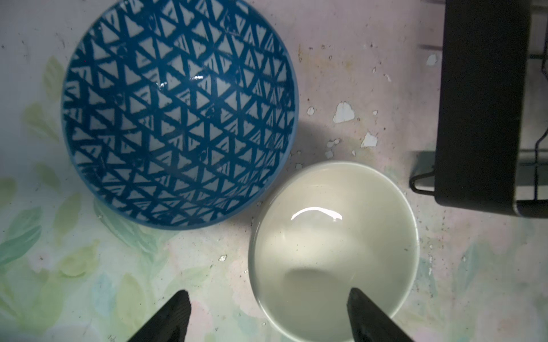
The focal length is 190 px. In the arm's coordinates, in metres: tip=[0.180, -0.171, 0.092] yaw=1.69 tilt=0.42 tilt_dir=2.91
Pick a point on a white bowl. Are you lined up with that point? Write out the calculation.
White bowl: pixel (332, 236)
Spot straight below the gripper: (262, 267)
Gap right in the image ≈ 0.075 m
Gap up in the image ≈ -0.006 m, after correcting for the viewing angle (in raw pixels, the point is above the landing spot)
Image right, in the arm's axes = (cos(yaw), sin(yaw)) = (cos(1.69), sin(1.69)) = (-0.119, 0.993)
Image up, in the arm's axes = (-sin(yaw), cos(yaw)) = (-0.993, -0.119)
Move = gap right × image right + gap up × image up = 0.075 × (-0.119, 0.993) + (-0.006) × (-0.993, -0.119) = (-0.003, 0.075) m
Goal = tip + move = (0.180, -0.171) + (-0.003, 0.075) = (0.177, -0.096) m
Length of the move = √((-0.003)² + 0.075²) = 0.075 m
Lined up (within 0.02 m)? 0.075 ≥ 0.02, so no
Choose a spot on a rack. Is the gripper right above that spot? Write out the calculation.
Rack: pixel (480, 103)
Spot straight below the gripper: (262, 267)
Gap right in the image ≈ 0.152 m
Gap up in the image ≈ 0.098 m
Image right, in the arm's axes = (cos(yaw), sin(yaw)) = (cos(1.69), sin(1.69)) = (-0.119, 0.993)
Image up, in the arm's axes = (-sin(yaw), cos(yaw)) = (-0.993, -0.119)
Move = gap right × image right + gap up × image up = 0.152 × (-0.119, 0.993) + 0.098 × (-0.993, -0.119) = (-0.115, 0.139) m
Goal = tip + move = (0.180, -0.171) + (-0.115, 0.139) = (0.065, -0.032) m
Length of the move = √((-0.115)² + 0.139²) = 0.180 m
Lined up (within 0.02 m)? 0.180 ≥ 0.02, so no
